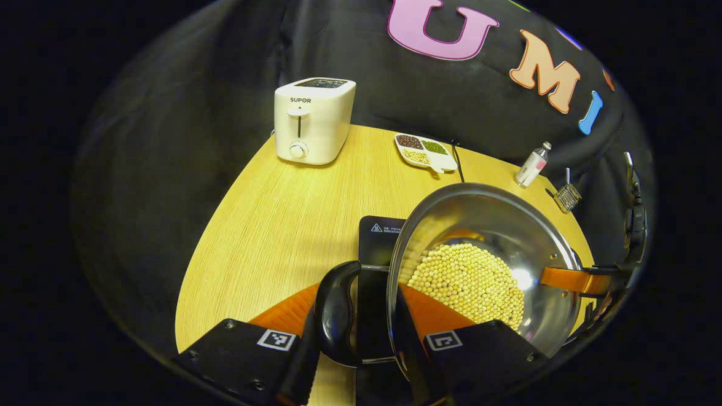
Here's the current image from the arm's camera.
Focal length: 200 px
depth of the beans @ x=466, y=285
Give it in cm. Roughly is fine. ~17 cm
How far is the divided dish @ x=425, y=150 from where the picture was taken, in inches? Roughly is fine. ~18 in
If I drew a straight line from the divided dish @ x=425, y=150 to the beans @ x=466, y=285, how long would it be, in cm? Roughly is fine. ~39 cm
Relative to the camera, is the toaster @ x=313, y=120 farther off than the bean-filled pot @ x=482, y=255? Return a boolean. true
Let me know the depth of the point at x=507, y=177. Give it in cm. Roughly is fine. ~51 cm
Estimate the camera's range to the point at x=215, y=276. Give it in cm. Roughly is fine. ~18 cm
